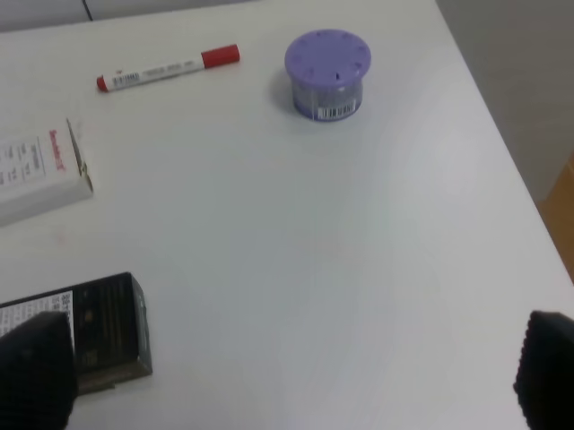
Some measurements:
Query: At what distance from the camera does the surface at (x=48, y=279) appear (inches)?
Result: 16.6
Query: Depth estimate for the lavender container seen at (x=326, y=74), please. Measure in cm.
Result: 46.6
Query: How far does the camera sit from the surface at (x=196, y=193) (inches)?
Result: 18.3
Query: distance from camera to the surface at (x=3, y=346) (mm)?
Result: 97
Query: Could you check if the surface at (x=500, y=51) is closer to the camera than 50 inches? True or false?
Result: true
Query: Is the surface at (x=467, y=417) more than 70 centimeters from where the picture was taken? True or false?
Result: false
